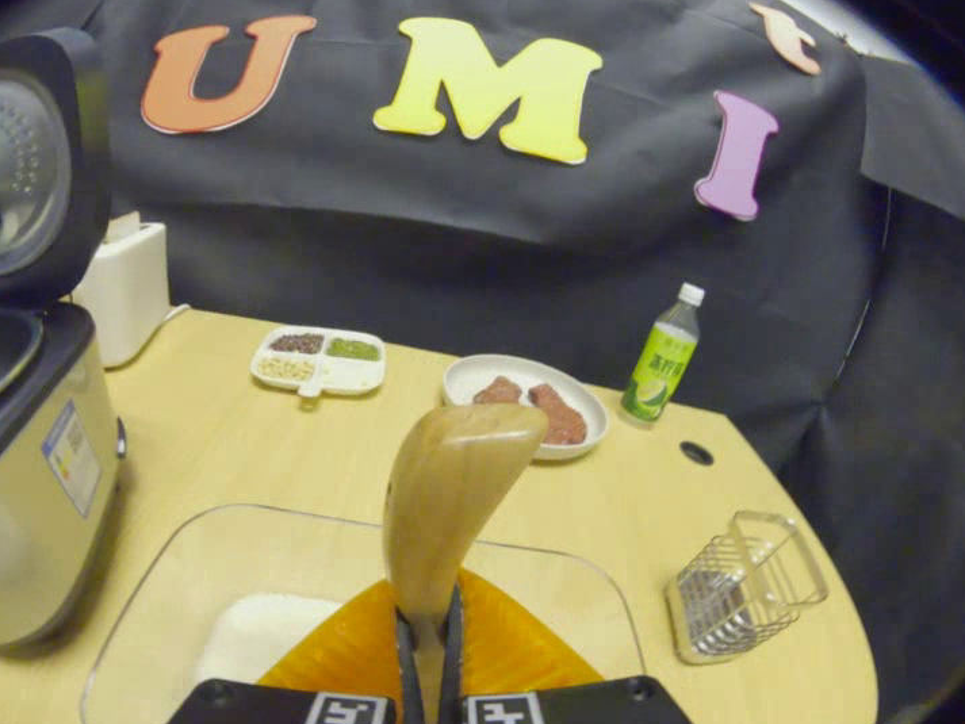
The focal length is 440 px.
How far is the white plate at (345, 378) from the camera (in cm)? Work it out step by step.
Physical span ~ 16.6 cm
Edge pixels: (252, 358), (385, 366)
Span in the image = sqrt((385 - 252)**2 + (366 - 358)**2) = 133 px
Distance from the camera = focal length * physical span / span in the image = 440 * 16.6 / 133 = 54.9 cm
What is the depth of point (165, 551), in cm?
26.0
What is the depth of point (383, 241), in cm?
66.4
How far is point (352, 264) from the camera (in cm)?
68.4
